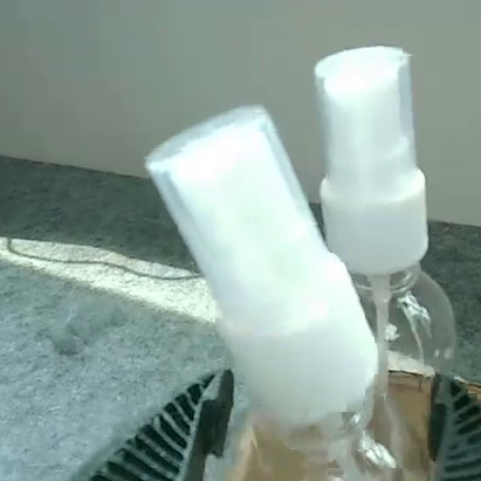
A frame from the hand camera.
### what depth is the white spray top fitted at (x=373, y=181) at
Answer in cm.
Approximately 10.1 centimeters.

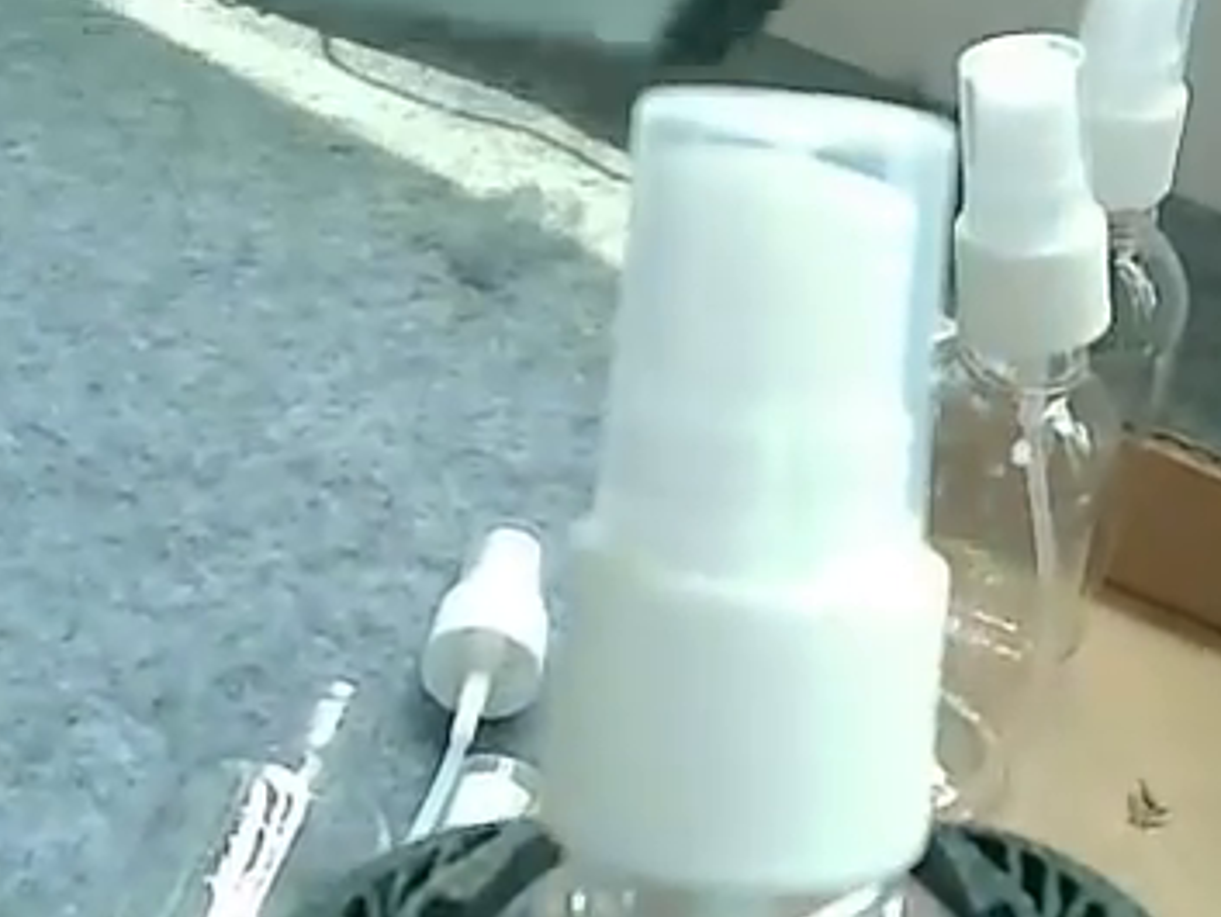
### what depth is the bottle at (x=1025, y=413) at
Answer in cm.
Approximately 23.5 centimeters.

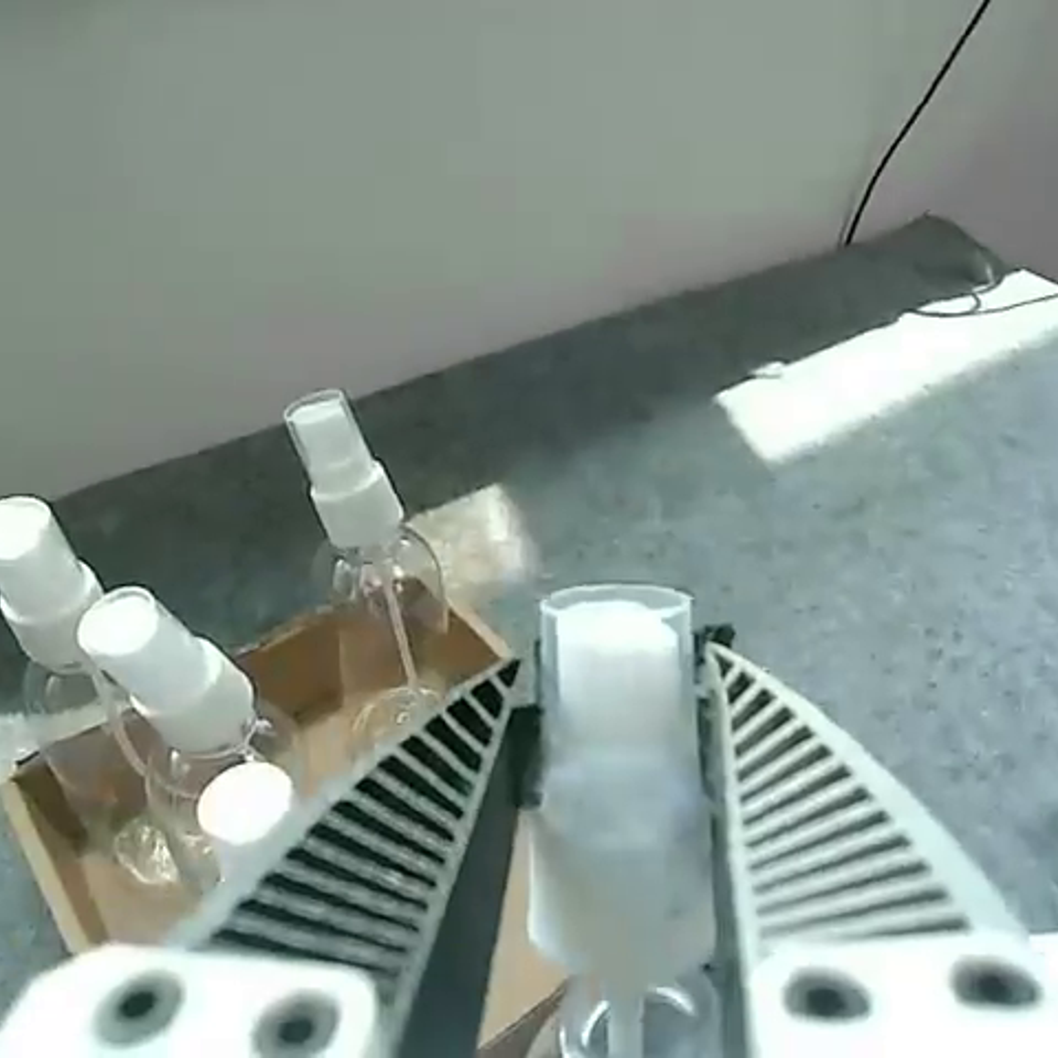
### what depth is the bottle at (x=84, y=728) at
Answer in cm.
Approximately 27.0 centimeters.

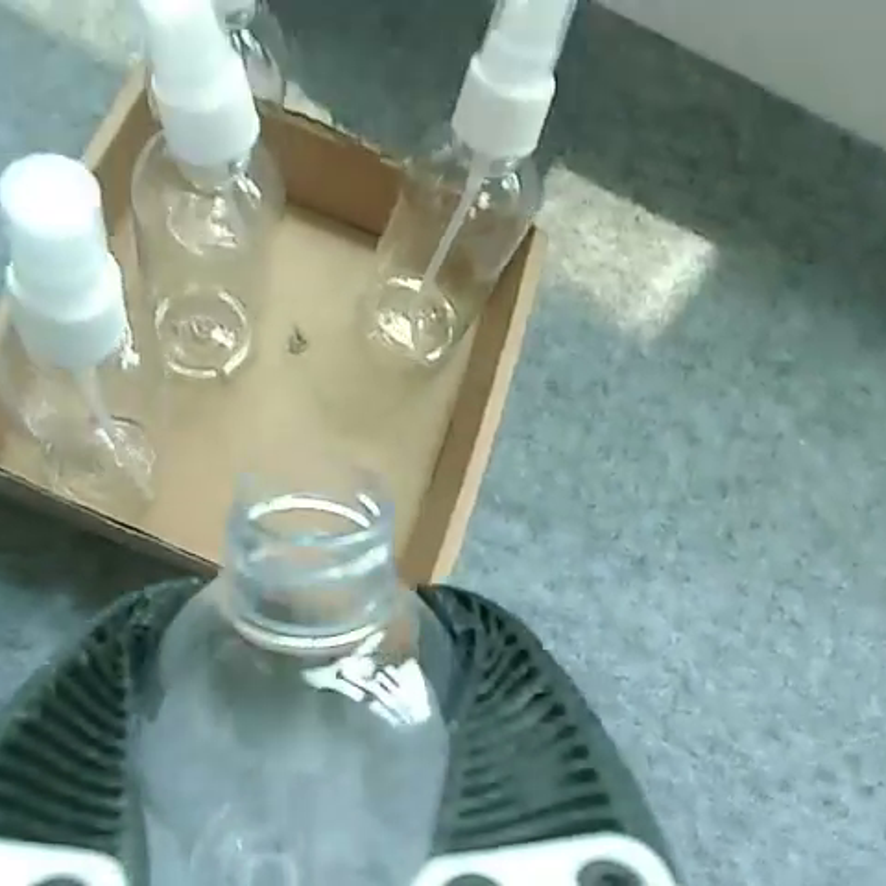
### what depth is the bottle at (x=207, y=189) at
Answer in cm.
Approximately 21.0 centimeters.

